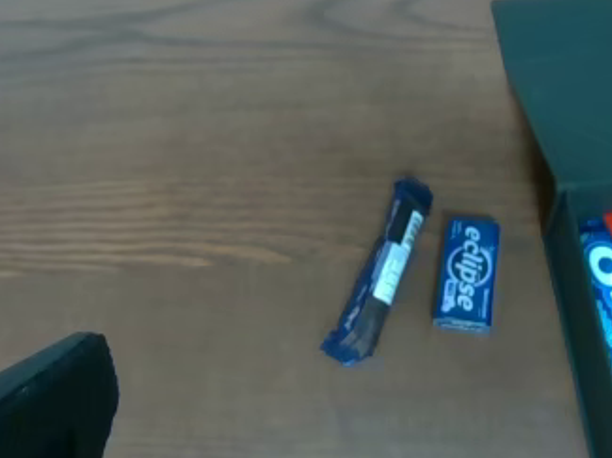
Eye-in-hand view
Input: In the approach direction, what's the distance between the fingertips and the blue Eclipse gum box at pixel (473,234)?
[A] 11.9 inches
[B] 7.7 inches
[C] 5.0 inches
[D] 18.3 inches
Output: A
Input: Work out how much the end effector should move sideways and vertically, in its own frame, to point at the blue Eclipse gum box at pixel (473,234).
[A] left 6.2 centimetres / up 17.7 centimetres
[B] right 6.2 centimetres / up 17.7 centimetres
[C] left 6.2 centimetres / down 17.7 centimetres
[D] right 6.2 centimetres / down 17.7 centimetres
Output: D
